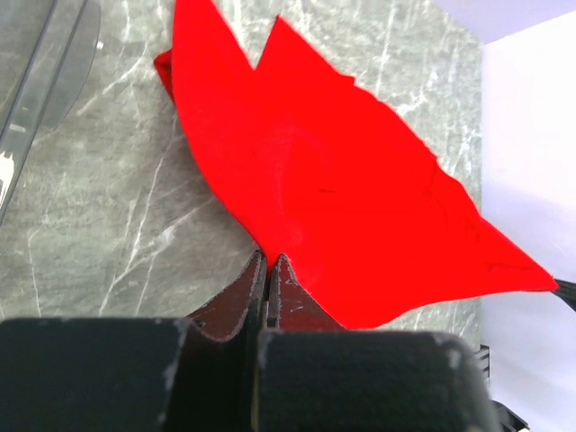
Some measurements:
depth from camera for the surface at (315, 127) The surface at (315, 127) sits about 438 millimeters away.
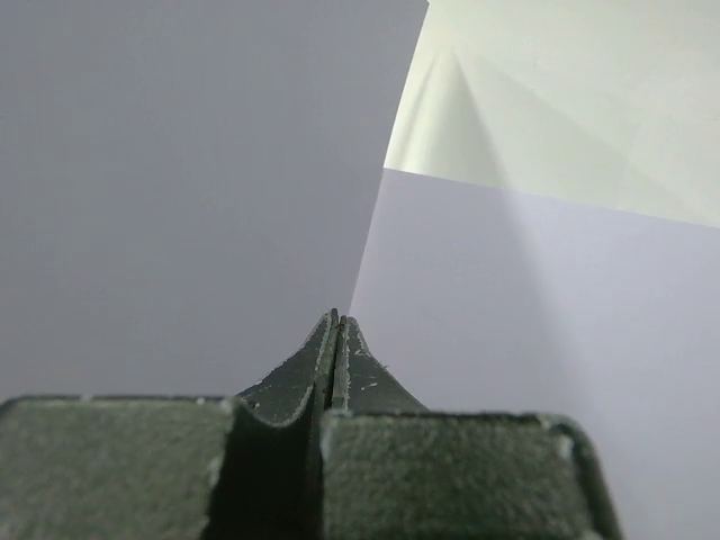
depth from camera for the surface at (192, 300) The surface at (192, 300) sits about 563 millimeters away.
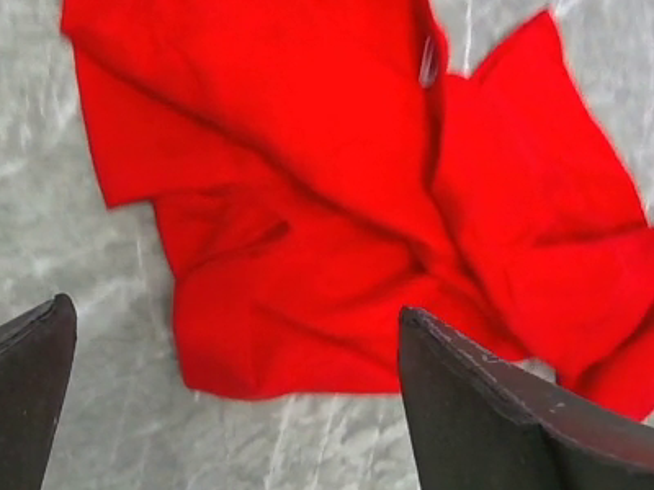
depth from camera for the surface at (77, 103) The surface at (77, 103) sits about 286 millimeters away.
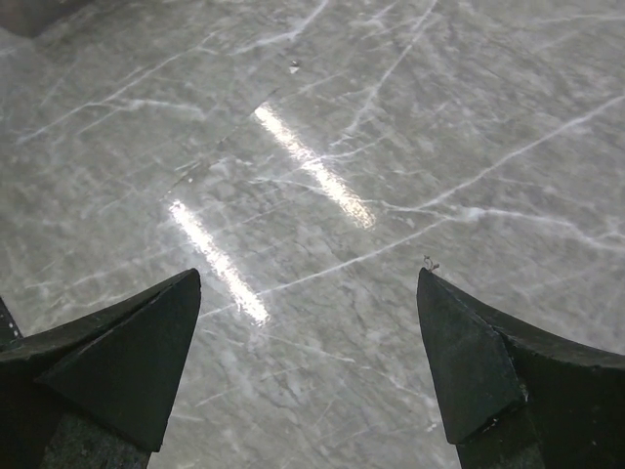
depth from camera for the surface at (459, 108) The surface at (459, 108) sits about 359 millimeters away.
